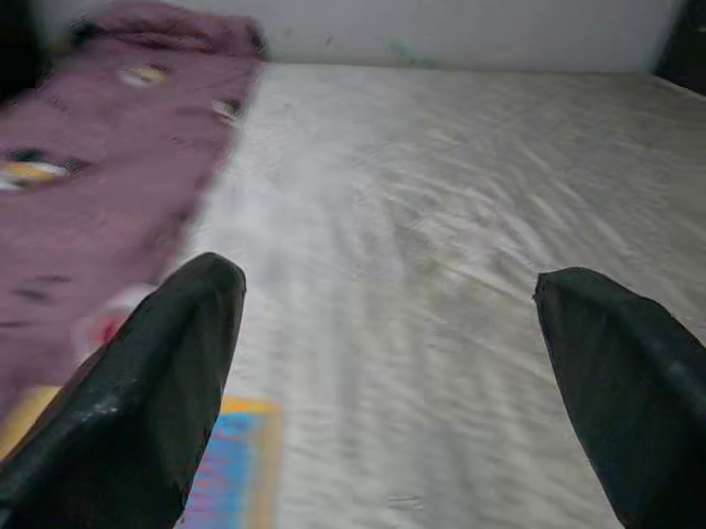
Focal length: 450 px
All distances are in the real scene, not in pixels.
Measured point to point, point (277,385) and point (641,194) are 0.699m apart.
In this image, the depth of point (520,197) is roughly 0.721m.
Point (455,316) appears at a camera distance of 0.494m.
